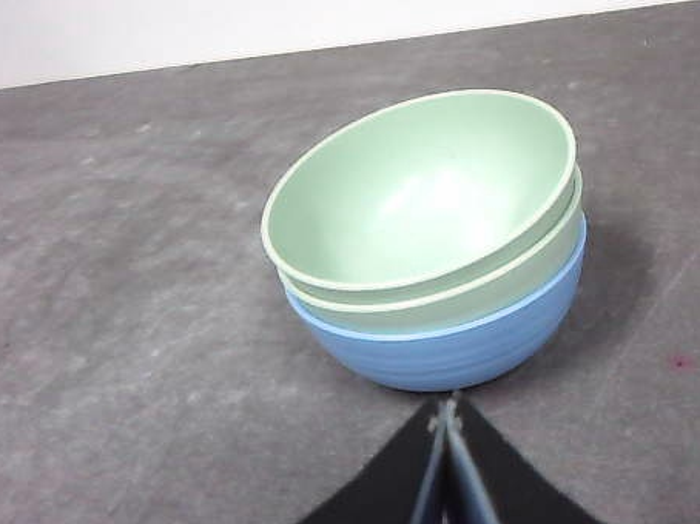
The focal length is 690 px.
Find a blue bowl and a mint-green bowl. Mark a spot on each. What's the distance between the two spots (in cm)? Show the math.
Blue bowl: at (463, 355), depth ≈ 26.7 cm
Mint-green bowl: at (420, 198), depth ≈ 37.0 cm
Offset across the image ≈ 7.6 cm
Depth offset = 37.0 - 26.7 = 10.3 cm
Straight-line distance = √(offset across the image² + depth offset²) = √(7.6² + 10.3²) = 12.8 cm
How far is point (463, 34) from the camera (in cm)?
73.5
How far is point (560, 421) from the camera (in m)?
0.284
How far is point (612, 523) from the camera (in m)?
0.243
